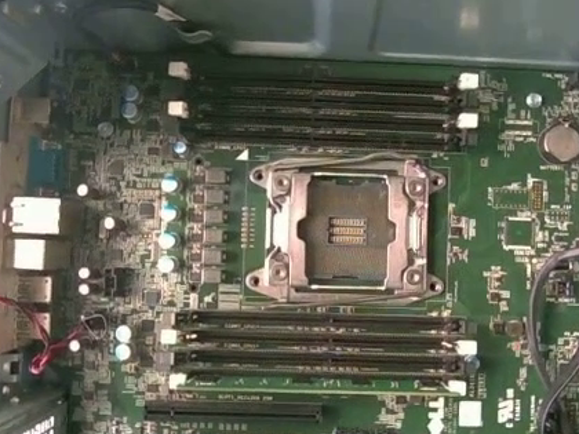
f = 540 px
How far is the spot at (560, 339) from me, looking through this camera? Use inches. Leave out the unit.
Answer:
10.8
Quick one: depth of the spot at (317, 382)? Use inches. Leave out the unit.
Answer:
11.1
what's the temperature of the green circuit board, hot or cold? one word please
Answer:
unknown
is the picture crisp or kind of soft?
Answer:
it's a bit soft and grainy, so the tiny printed text is hard to read.
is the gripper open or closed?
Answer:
can't tell, no gripper is visible
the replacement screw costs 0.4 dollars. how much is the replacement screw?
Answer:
the replacement screw costs 0.4 dollars.
